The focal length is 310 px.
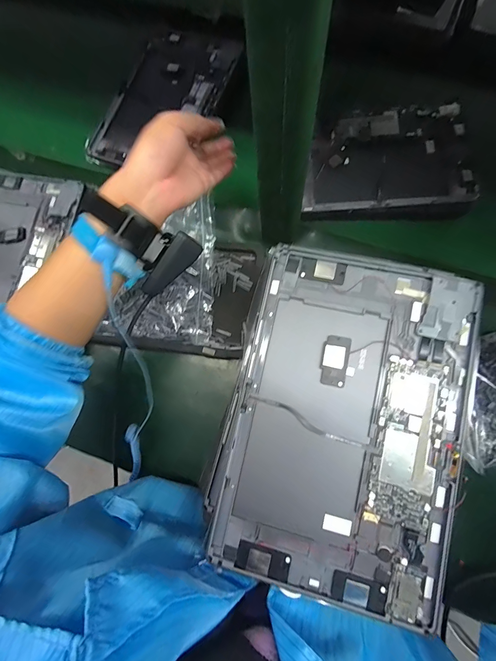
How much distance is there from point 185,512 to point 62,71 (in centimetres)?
81.0

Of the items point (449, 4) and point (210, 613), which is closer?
point (210, 613)

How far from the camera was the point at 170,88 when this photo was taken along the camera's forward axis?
0.502m

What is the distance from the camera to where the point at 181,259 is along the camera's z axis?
0.302 metres

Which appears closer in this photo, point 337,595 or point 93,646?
point 93,646

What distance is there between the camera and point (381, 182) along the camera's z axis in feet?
1.405

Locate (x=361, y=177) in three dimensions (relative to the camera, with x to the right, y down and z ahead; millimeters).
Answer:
(159, -214, 433)

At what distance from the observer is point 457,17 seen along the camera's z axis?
0.464m

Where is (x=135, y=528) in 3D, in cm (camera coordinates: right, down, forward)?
(-9.6, 16.9, 26.4)

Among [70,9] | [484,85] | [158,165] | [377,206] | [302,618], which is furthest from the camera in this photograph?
[70,9]

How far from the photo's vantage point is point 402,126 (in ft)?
1.447

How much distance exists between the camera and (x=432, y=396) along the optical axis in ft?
0.771

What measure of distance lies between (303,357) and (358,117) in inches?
15.68

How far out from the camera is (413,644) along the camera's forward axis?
0.798 feet

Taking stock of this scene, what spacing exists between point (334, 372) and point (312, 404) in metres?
0.032

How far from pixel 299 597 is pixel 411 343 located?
0.209 meters

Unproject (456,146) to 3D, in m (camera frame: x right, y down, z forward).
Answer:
(0.287, -0.254, 0.425)

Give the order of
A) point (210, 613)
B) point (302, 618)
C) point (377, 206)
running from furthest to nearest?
point (377, 206), point (302, 618), point (210, 613)

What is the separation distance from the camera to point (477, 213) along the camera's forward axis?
0.409 meters

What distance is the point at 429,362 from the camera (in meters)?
0.240

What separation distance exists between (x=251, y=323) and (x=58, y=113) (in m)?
0.695

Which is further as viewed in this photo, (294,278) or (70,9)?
(70,9)

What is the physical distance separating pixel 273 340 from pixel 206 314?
173 millimetres
